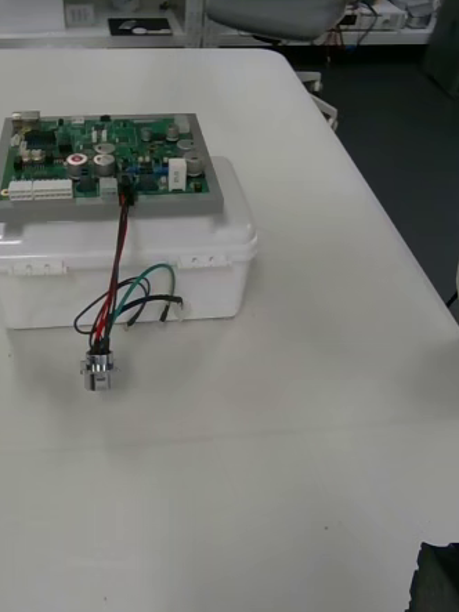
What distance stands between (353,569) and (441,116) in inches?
102.76

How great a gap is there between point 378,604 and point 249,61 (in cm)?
103.0

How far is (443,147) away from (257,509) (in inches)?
90.34

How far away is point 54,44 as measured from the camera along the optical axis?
2405 mm

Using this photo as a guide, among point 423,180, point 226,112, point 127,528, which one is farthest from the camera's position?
point 423,180

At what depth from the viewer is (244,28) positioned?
6.850 feet

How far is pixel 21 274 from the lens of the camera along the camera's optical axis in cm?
46.0

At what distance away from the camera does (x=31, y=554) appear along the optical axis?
0.375 m

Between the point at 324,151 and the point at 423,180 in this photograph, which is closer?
the point at 324,151

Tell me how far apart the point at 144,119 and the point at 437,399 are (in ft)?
1.304

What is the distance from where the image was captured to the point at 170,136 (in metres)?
0.531

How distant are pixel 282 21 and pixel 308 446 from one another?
195.5 centimetres

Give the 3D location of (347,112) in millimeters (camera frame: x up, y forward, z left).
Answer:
(885, 2546, -536)

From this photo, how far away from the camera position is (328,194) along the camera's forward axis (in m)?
0.778

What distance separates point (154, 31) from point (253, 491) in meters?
2.609

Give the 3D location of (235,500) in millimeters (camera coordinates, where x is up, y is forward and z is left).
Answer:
(-155, 426, -5)

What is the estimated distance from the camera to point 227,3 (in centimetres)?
208.2

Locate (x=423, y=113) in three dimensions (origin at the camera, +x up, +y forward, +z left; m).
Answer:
(0.891, 2.604, -0.896)

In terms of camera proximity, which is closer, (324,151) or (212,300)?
(212,300)

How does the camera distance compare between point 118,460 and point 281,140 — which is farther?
point 281,140

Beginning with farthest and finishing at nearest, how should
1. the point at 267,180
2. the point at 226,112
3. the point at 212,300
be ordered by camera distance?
the point at 226,112, the point at 267,180, the point at 212,300

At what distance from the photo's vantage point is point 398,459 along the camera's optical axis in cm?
47.3

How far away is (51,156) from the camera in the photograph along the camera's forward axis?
0.486 m
